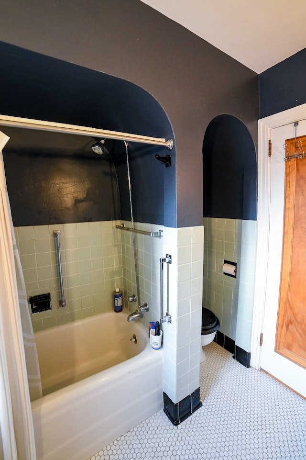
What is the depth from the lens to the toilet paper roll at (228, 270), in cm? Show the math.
Opposite edges: (224, 263), (235, 276)
Physical size across the line of sight ≈ 16.2 cm
Size in pixels = sqrt((235 - 224)^2 + (276 - 263)^2) = 17 px
Focal length ≈ 190 px
Depth = focal length * physical size / size in pixels = 190 * 16.2 / 17 = 181.1 cm
